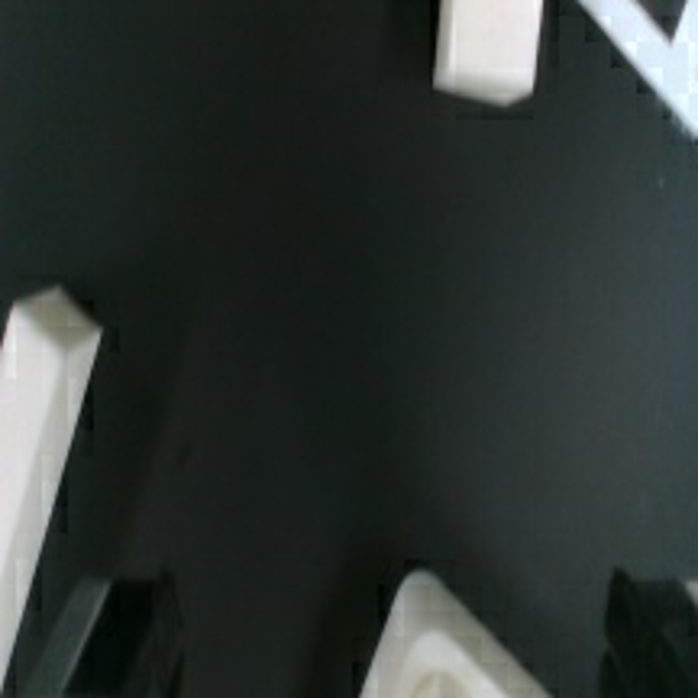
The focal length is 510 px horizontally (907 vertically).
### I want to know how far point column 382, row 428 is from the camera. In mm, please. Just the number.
218

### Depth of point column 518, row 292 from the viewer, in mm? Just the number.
213

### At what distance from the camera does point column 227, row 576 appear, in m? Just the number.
0.224

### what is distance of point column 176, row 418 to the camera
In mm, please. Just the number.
217

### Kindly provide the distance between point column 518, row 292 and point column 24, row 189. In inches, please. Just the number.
8.0

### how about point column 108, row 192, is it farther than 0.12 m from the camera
Yes

